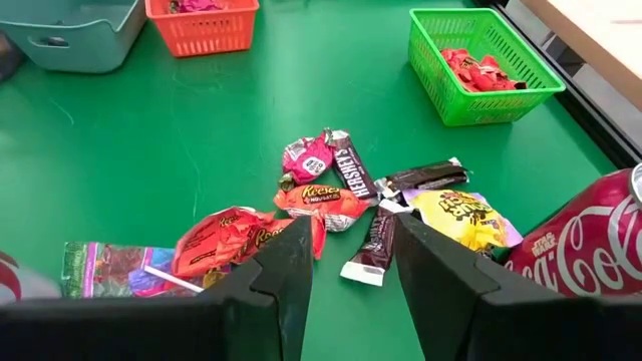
distance between the green worktop at x=150, y=140 and the point at x=198, y=183: 6.9 centimeters
nearer item, the point at x=407, y=163 vs the point at x=365, y=45: the point at x=407, y=163
measured depth of the green worktop at x=150, y=140: 30.1 centimeters
